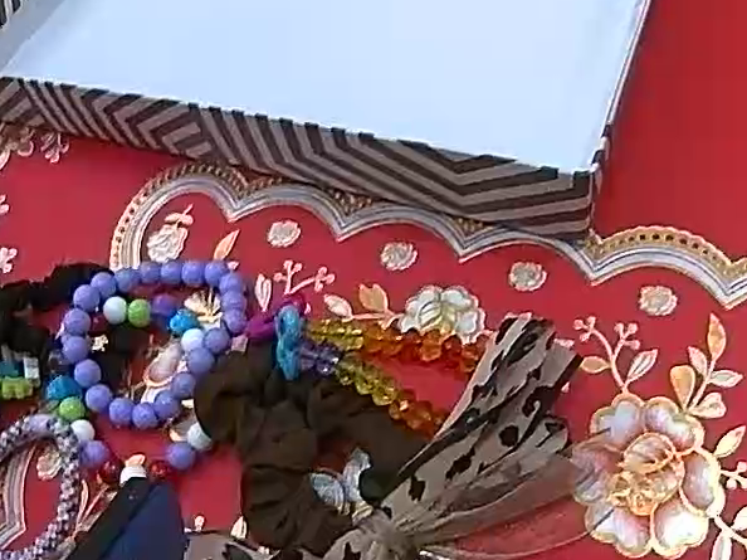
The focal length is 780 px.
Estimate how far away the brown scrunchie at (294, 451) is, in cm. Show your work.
Real size ≈ 4.5 cm
Opposite edges: (243, 506), (336, 380)
Apparent size = √((336 - 243)² + (506 - 380)²) = 157 px
Depth = focal length × real size / apparent size = 780 × 4.5 / 157 = 22.4 cm
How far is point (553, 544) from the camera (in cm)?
21.0
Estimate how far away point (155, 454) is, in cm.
23.5
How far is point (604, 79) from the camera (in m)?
0.306
